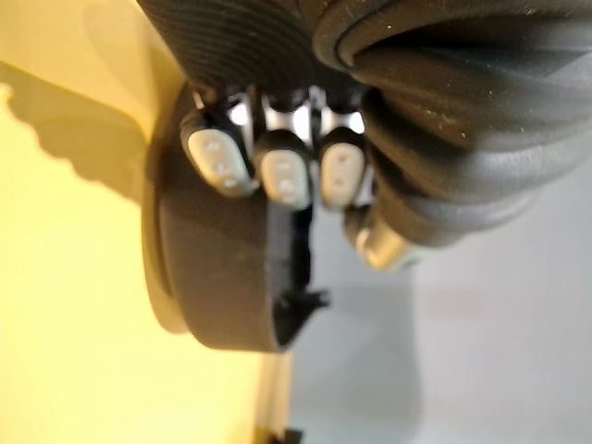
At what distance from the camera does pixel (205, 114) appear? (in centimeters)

8 cm

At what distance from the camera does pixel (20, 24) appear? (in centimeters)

7 cm

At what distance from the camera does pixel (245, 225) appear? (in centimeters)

11 cm

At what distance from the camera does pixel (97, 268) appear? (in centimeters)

9 cm

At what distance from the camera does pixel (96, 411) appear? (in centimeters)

9 cm

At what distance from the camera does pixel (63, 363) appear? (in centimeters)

8 cm

